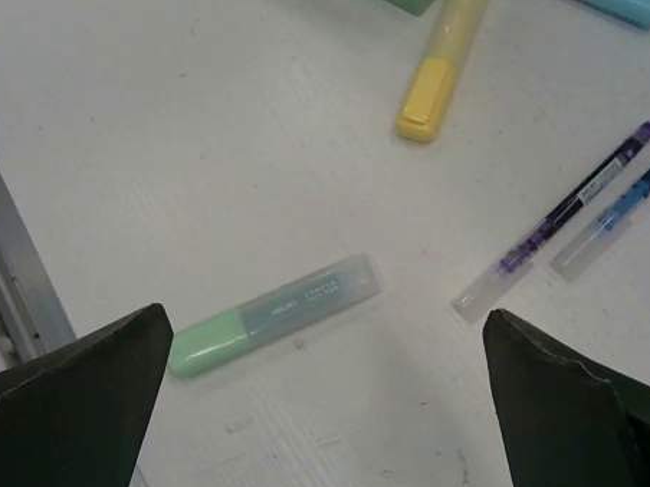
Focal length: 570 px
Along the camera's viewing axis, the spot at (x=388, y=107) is 33.0 cm out.
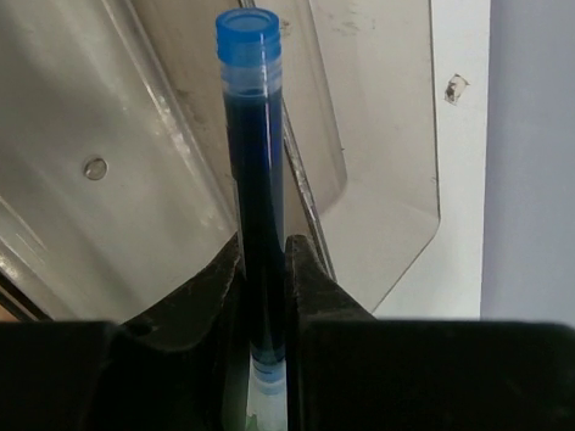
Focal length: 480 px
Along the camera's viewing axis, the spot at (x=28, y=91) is 13.7 cm out.
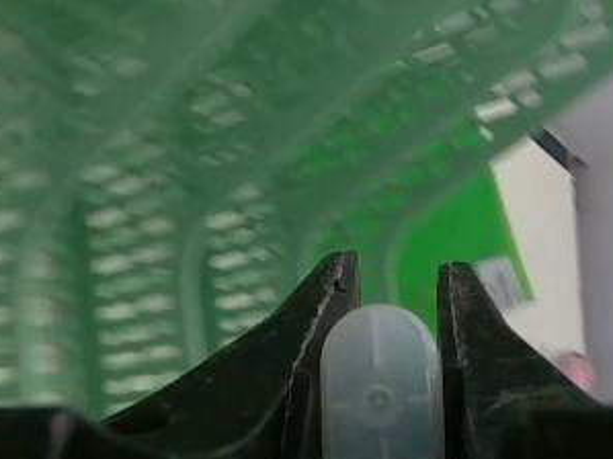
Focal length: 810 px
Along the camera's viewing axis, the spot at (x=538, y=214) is 88.0 cm out.
